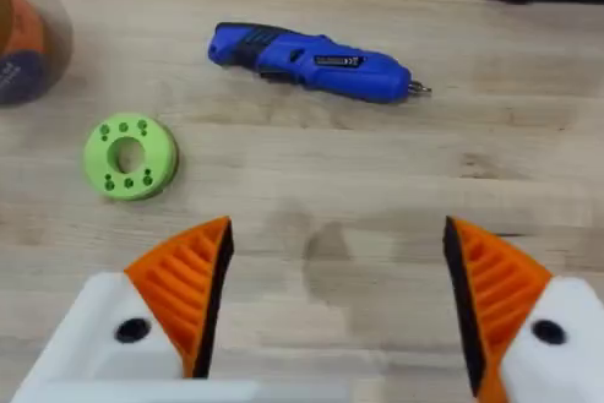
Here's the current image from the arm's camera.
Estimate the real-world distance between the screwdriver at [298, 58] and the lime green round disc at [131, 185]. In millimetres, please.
About 213 millimeters.
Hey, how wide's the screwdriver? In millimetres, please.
About 52 millimeters.
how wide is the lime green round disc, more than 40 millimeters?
Yep.
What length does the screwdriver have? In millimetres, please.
About 219 millimeters.
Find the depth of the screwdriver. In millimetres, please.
About 441 millimeters.
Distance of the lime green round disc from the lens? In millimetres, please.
About 458 millimeters.
